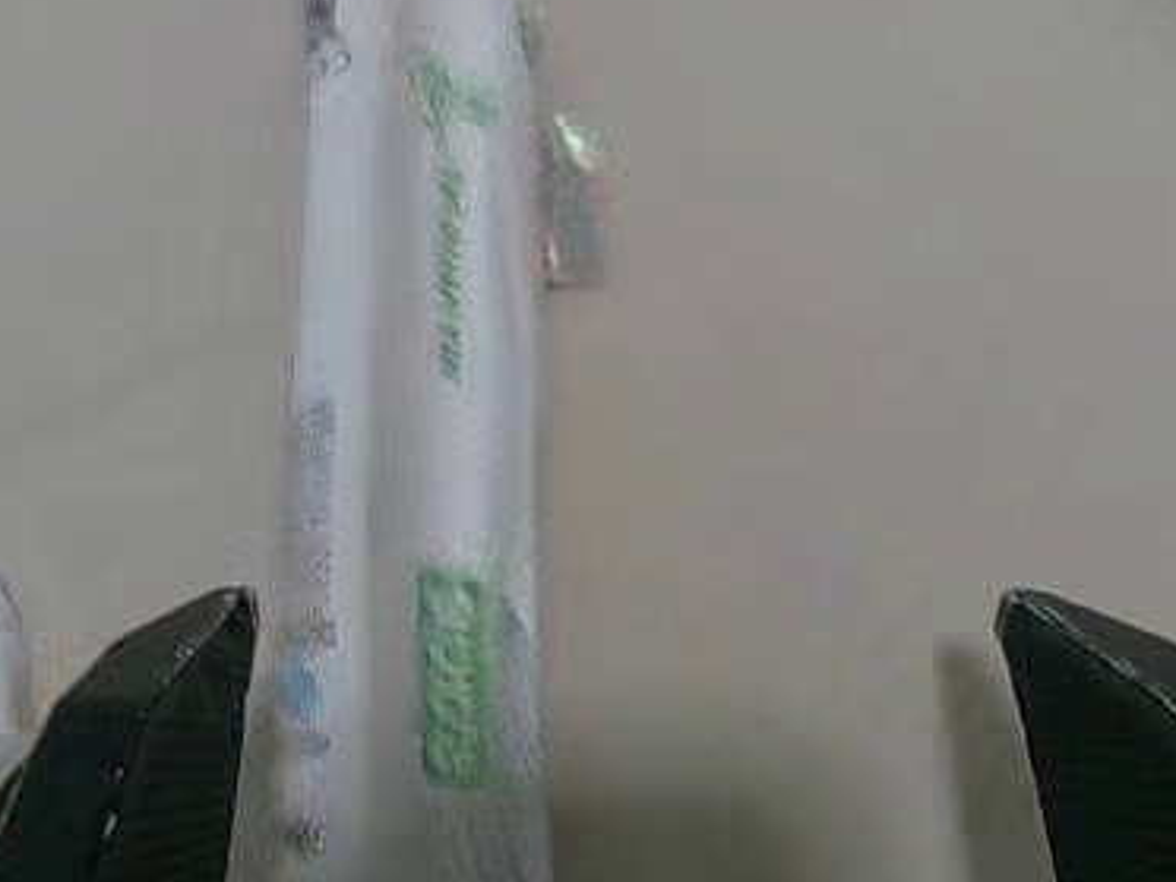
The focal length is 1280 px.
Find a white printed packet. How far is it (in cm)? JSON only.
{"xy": [412, 877], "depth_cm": 11.8}
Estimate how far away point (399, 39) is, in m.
0.166
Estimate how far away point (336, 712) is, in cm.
12.1
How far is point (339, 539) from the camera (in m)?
0.130
